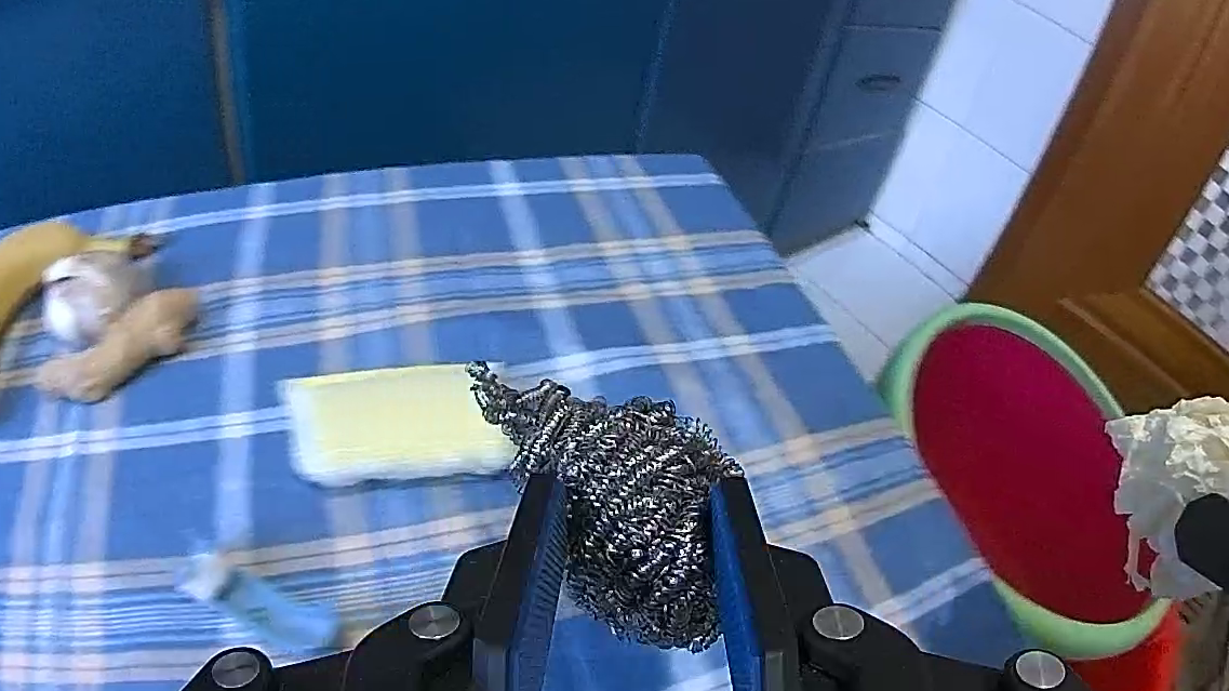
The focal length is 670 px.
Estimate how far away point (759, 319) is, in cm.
35.5
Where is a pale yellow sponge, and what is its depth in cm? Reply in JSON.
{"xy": [378, 424], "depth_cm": 24.1}
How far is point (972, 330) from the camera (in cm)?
42.1
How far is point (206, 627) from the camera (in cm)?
18.1
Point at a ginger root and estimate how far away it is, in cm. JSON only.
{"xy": [150, 331], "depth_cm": 24.6}
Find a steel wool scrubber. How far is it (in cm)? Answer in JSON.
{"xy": [637, 468], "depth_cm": 12.0}
